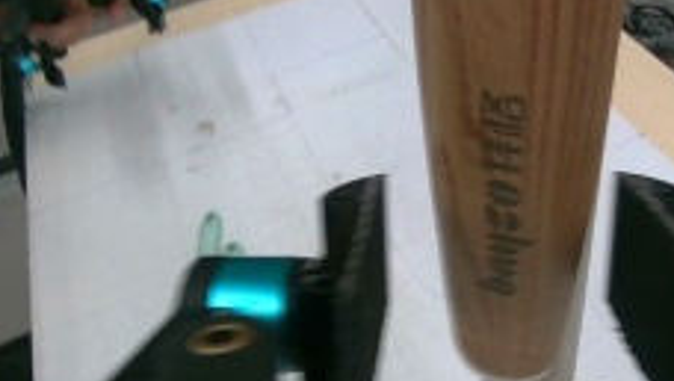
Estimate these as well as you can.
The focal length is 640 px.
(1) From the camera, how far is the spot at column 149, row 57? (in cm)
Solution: 74.8 cm.
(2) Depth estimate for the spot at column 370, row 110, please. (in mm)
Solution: 609 mm.
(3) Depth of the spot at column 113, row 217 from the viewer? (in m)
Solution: 0.587 m.
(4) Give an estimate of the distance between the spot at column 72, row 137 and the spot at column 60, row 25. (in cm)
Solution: 13.0 cm.
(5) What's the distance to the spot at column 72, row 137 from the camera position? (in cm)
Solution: 67.6 cm.
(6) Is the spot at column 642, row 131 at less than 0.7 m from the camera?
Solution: Yep.
